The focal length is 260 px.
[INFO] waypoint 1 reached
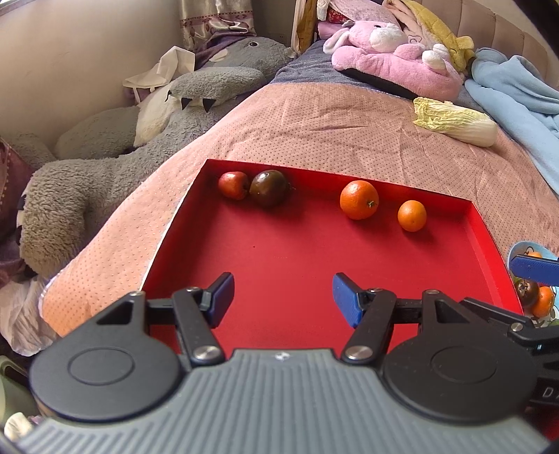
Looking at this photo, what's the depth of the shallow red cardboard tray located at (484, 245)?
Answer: 238 millimetres.
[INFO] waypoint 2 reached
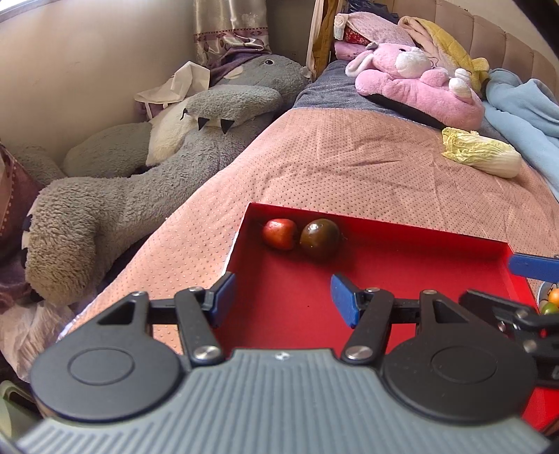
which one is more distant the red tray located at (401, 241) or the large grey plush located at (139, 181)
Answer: The large grey plush.
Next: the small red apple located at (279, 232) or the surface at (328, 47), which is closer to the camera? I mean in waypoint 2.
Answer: The small red apple located at (279, 232).
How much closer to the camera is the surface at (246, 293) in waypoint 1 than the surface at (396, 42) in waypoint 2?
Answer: 733 millimetres.
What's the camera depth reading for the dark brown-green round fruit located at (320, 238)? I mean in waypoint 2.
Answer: 225 millimetres.
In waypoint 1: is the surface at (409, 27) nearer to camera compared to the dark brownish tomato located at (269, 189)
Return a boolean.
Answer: False
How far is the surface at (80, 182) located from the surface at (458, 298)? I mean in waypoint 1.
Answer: 760 millimetres.
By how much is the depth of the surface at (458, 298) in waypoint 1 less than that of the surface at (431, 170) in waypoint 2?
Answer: 186 millimetres.
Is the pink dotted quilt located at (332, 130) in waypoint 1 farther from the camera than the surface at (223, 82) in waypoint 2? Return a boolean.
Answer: False
